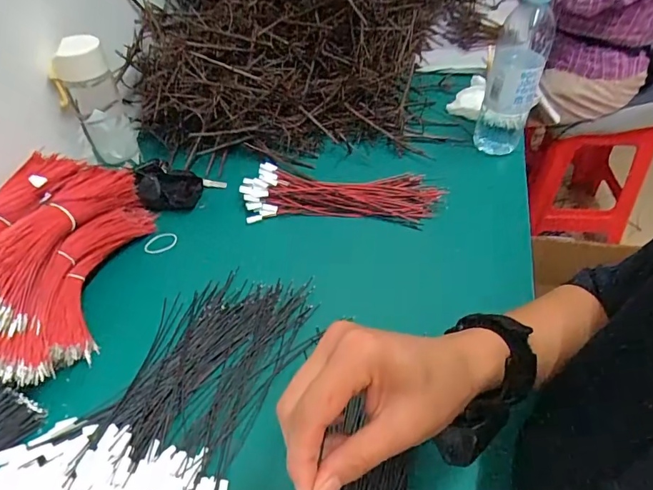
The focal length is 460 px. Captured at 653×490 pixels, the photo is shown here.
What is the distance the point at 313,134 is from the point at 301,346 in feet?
1.192

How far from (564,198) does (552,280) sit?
808 millimetres

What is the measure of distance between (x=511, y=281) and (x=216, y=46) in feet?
1.741

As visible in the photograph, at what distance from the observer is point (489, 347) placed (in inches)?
11.43

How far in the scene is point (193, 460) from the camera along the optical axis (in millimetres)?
379

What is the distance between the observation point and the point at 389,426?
23.8 cm

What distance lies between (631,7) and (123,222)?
1.197 m

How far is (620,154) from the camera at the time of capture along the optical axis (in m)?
1.754

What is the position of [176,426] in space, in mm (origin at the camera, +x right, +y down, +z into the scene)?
(-131, 158, 401)

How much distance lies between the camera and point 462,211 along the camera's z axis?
1.993 feet

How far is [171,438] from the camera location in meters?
0.394

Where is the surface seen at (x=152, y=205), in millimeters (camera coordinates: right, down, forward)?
(-228, -52, 607)

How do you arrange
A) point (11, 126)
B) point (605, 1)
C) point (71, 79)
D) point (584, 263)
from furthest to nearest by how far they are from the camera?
point (584, 263) > point (605, 1) > point (11, 126) > point (71, 79)

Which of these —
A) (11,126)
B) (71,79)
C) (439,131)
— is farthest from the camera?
(439,131)

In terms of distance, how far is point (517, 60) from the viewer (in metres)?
0.635

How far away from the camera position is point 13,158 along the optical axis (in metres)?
0.660

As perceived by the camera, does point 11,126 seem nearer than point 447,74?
Yes

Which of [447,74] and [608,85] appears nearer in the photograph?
[447,74]

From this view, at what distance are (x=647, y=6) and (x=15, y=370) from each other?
1.441 m

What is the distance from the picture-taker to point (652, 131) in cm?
135.3

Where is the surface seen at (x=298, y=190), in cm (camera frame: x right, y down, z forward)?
(-3.7, -7.2, 61.2)

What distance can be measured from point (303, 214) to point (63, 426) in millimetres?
348
